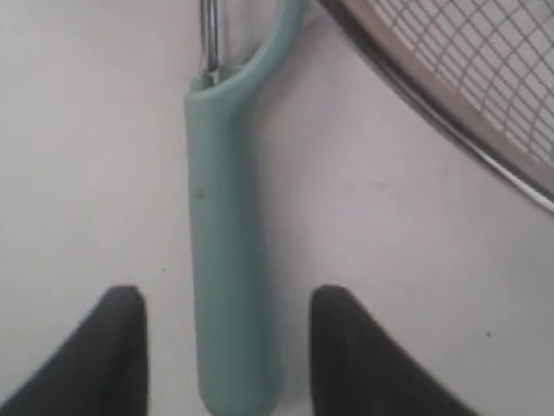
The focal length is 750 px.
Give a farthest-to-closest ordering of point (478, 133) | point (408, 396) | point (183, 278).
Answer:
point (183, 278) → point (478, 133) → point (408, 396)

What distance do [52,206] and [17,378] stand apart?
0.059 metres

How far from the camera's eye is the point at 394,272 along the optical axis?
0.738 feet

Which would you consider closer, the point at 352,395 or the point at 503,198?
the point at 352,395

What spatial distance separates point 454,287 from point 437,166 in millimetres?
37

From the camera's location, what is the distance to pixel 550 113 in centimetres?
21.0

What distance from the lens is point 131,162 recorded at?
0.710 ft

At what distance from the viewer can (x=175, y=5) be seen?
20.2 centimetres

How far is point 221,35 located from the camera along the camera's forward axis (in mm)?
204

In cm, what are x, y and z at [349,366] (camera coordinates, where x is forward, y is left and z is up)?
(9.3, -0.9, -1.9)

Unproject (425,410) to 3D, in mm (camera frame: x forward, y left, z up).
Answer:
(84, -16, -21)

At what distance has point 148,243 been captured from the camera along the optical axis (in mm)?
224

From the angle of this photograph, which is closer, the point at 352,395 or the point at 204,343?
the point at 352,395

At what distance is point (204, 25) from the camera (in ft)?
0.667

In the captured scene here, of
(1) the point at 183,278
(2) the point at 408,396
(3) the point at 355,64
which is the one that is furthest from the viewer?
(1) the point at 183,278

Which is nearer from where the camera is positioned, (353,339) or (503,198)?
(353,339)

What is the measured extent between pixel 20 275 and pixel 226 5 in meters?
0.103

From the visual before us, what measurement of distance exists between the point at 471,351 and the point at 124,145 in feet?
0.389

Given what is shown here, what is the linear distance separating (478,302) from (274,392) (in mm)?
65

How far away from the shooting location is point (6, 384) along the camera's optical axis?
0.240 metres

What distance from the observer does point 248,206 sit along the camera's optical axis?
0.214 m

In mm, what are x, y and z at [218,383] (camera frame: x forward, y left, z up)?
(216, 17, -49)

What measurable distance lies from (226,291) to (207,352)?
0.063ft
